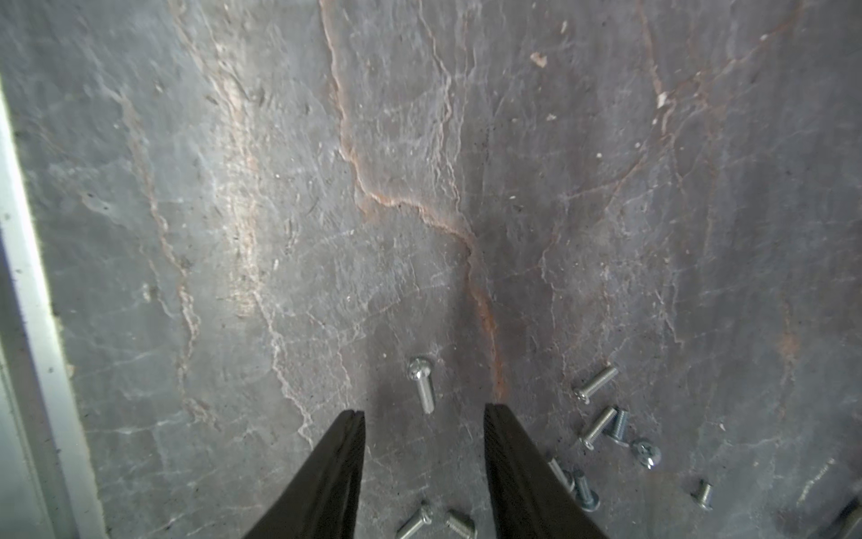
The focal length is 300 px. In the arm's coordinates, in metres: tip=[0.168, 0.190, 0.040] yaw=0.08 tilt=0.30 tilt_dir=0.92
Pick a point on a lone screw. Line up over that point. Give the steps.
Lone screw: at (423, 385)
Spot straight below the gripper: (410, 370)
Error right in the image ~ 0.005 m
Error up in the image ~ -0.007 m
Image right, in the arm's axes = (cos(yaw), sin(yaw)) = (cos(0.08), sin(0.08)) = (0.997, 0.080)
Image up, in the arm's axes = (-sin(yaw), cos(yaw)) = (-0.080, 0.997)
Move = error right * image right + error up * image up = 0.005 * (0.997, 0.080) + (-0.007) * (-0.080, 0.997) = (0.006, -0.007) m
Goal = tip + move = (0.168, 0.190) + (0.006, -0.007) = (0.174, 0.183) m
Distance to move = sqrt(0.006**2 + (-0.007)**2) = 0.009 m
Lined up already (within 0.02 m)? 0.009 < 0.02, so yes
